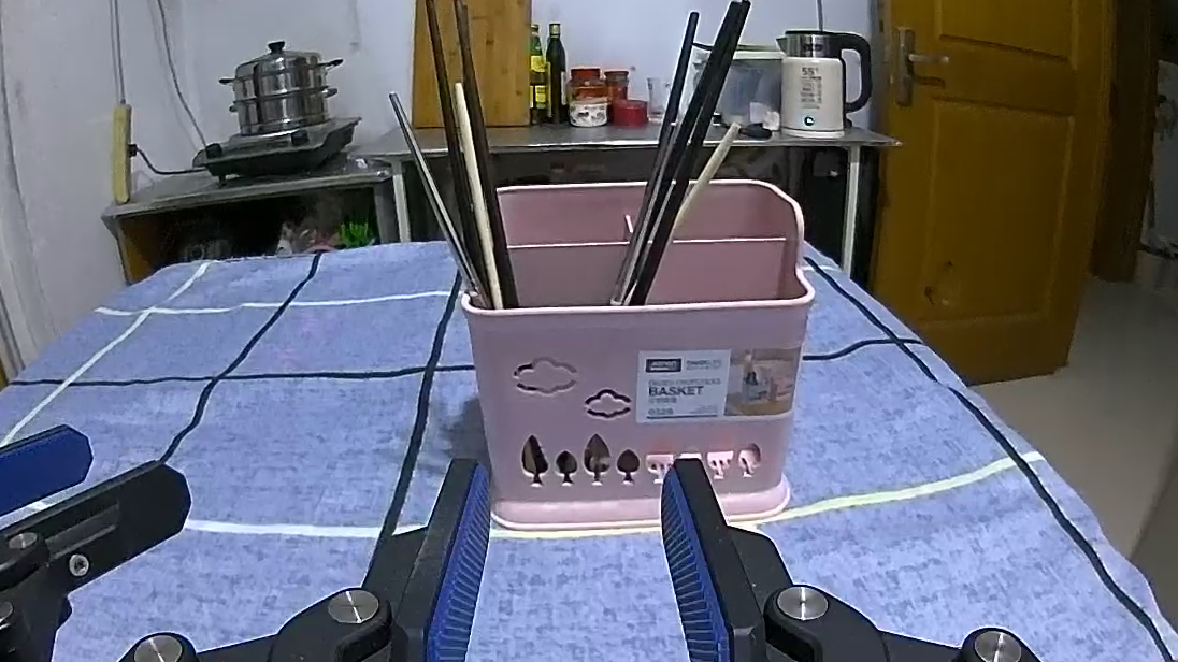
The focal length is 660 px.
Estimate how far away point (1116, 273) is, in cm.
235.6
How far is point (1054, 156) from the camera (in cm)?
144.3
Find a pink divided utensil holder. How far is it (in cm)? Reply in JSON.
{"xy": [595, 397], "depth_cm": 27.6}
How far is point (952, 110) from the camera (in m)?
1.385
